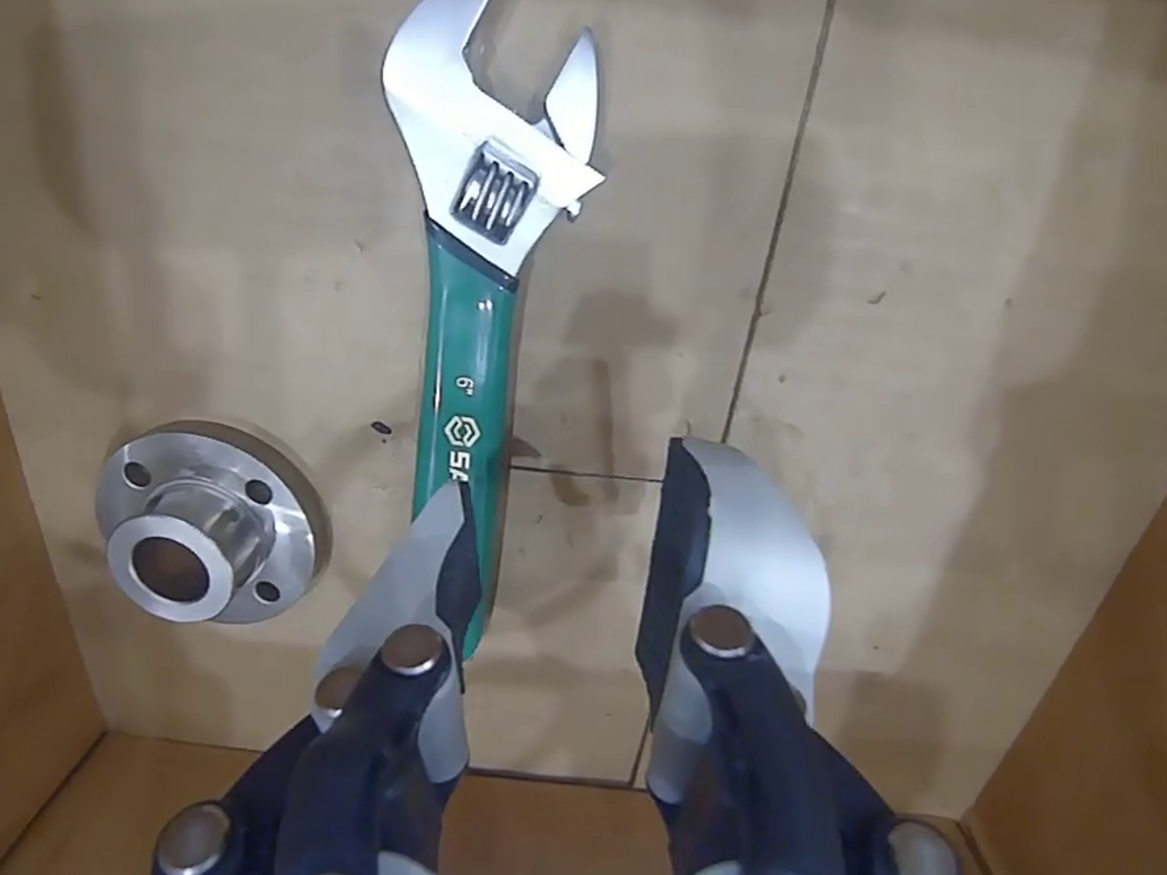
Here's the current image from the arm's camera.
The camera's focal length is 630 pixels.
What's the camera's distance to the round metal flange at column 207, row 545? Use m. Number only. 0.143
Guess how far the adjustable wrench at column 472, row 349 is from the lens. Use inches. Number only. 5.3
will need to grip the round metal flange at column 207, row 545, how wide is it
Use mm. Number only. 60
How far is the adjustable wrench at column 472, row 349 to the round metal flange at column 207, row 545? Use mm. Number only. 76
